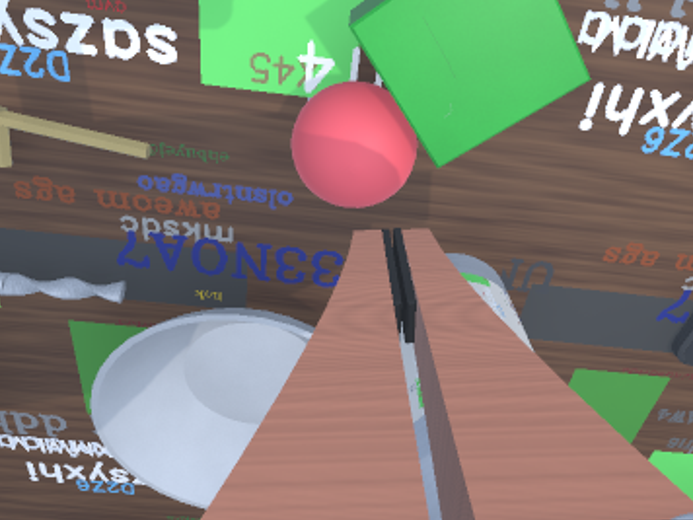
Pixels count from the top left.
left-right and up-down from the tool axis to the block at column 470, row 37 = 2.1 centimetres to the right, 4.5 centimetres up
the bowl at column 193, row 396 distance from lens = 24.6 centimetres
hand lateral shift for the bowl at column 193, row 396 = 9.1 centimetres to the left
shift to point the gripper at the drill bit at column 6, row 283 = 16.0 centimetres to the left, 6.2 centimetres down
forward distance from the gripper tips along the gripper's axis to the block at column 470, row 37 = 2.9 centimetres
